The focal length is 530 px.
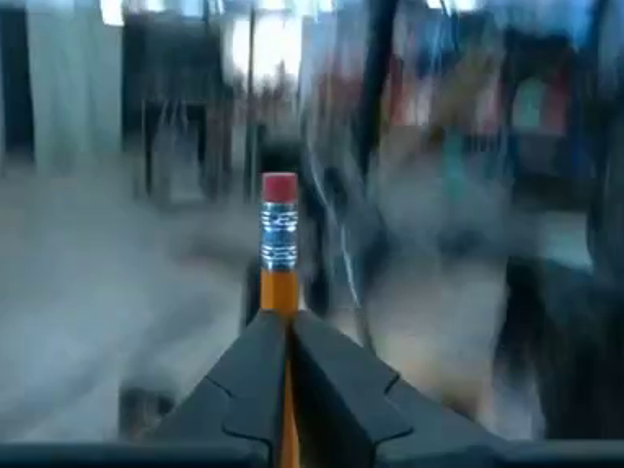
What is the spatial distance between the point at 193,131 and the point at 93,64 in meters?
1.046

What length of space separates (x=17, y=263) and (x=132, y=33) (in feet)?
6.882

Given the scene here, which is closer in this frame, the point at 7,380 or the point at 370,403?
the point at 370,403

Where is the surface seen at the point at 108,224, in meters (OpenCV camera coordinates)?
(-1.385, -0.067, 3.431)

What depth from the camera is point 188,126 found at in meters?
4.004

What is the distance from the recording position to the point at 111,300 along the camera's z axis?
2.484 m

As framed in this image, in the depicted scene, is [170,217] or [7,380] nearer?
[7,380]

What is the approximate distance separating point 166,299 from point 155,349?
455mm

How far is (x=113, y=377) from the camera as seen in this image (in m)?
1.934

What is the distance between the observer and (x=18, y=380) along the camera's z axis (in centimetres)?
184.6

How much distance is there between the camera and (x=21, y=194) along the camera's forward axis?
383.3 cm

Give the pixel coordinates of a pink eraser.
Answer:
(279,188)

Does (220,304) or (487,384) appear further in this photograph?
(220,304)

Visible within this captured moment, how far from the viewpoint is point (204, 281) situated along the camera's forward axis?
109.60 inches

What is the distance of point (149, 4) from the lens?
381.8 cm

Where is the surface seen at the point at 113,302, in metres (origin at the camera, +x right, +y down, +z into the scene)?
(-0.973, 0.335, 2.469)

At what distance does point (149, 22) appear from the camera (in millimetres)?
3858

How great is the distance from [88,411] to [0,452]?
77.41 inches
